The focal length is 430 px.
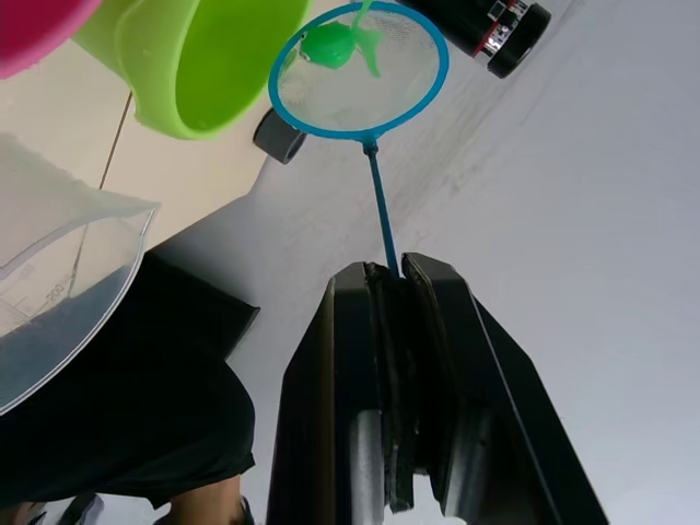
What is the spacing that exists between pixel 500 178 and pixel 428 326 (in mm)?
668

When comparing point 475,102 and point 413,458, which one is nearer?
point 413,458

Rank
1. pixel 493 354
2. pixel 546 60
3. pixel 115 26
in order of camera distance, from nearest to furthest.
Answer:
pixel 493 354 < pixel 115 26 < pixel 546 60

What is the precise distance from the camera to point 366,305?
2.75 inches

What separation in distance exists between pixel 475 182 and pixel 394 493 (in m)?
0.670

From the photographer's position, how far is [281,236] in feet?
2.717

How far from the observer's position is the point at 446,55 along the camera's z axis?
0.172 m

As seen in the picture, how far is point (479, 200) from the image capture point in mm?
698

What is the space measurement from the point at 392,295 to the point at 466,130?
2.111ft

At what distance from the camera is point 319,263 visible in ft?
2.756

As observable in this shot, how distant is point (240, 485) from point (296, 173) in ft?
2.116

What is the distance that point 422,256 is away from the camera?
8.8 cm

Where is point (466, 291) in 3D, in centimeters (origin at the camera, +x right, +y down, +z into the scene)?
(2.0, 0.6, 7.3)

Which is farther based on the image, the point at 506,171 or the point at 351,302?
the point at 506,171

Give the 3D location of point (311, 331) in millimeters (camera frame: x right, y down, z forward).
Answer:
(-6, 12, 70)

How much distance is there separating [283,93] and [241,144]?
1.301ft

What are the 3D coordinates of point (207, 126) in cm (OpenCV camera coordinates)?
(-7.1, -6.6, 21.5)

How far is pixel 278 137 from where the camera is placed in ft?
1.897

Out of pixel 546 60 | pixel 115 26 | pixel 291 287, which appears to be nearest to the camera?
pixel 115 26

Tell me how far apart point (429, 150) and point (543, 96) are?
7.11 inches

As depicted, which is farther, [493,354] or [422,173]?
[422,173]

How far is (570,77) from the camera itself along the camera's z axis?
0.615 meters

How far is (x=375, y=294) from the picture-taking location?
7.8cm
